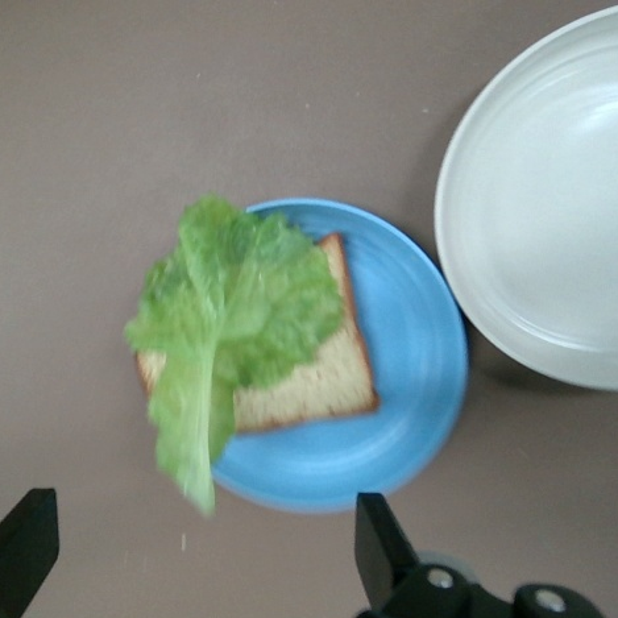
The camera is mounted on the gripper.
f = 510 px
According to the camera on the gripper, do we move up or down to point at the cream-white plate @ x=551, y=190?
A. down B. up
B
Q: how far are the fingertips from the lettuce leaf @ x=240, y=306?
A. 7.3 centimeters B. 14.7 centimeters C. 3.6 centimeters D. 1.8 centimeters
B
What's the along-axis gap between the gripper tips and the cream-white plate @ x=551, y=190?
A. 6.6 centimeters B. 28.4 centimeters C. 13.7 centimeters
C
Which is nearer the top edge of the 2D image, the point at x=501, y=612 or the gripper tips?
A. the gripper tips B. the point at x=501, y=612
A
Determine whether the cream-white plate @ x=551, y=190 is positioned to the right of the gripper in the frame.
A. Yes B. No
A
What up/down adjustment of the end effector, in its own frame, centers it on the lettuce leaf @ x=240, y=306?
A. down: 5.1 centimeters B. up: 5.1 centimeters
B
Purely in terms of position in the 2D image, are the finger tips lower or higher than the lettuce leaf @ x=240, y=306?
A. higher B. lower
B
